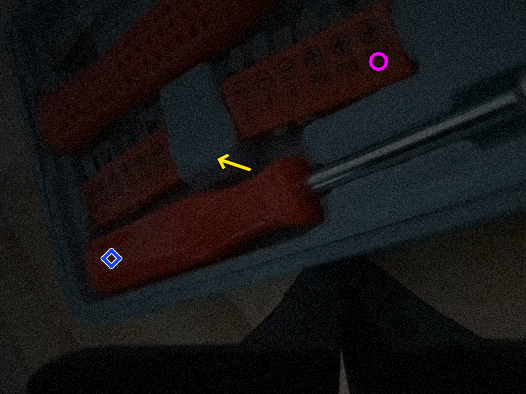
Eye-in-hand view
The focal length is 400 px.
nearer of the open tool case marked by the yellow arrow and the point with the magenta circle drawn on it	point with the magenta circle drawn on it
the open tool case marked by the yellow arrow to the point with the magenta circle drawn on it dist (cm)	4.6
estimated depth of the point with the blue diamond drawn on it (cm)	12.4
